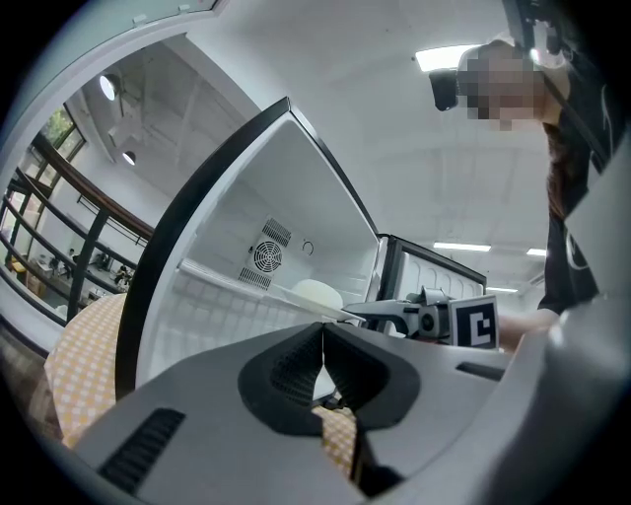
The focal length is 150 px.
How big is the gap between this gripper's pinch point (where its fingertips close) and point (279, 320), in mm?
367

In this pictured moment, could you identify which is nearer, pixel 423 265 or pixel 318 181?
pixel 318 181

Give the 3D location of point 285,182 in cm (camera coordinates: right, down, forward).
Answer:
(-6.9, -14.8, 29.9)

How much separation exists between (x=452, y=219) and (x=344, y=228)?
395.5 cm

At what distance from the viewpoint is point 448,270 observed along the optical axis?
368mm

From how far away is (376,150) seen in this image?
90.22 inches

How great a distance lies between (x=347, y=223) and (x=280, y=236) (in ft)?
0.620

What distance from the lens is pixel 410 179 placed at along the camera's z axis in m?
2.494

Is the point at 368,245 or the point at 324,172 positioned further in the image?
the point at 368,245

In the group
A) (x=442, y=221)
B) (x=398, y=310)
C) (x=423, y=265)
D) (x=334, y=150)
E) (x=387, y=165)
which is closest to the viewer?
(x=398, y=310)

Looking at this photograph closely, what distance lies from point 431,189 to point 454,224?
1.168m

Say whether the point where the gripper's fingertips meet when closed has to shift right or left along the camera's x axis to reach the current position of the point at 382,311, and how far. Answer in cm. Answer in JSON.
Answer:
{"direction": "right", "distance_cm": 7.9}

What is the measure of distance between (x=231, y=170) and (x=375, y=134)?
2.899 meters

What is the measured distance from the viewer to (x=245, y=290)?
195 mm

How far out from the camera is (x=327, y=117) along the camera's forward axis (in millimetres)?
1700

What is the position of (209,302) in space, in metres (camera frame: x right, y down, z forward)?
(-0.242, 0.112, 0.281)

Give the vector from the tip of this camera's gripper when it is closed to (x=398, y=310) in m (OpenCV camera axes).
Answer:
(0.101, 0.025, 0.069)

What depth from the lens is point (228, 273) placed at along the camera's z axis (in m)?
0.315

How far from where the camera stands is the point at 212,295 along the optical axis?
11.29 inches

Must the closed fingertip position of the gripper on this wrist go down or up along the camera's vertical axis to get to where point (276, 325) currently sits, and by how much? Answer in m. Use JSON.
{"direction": "down", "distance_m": 0.169}

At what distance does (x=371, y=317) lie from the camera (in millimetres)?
189

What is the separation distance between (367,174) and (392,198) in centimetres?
90.5

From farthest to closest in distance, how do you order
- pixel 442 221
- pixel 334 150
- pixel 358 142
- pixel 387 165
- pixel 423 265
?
pixel 442 221
pixel 387 165
pixel 358 142
pixel 334 150
pixel 423 265

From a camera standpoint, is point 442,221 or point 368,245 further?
point 442,221

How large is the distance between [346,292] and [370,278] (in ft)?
0.243

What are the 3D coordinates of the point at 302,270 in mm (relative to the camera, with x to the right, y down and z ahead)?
(-51, 61, 479)

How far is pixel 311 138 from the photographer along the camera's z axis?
202 mm
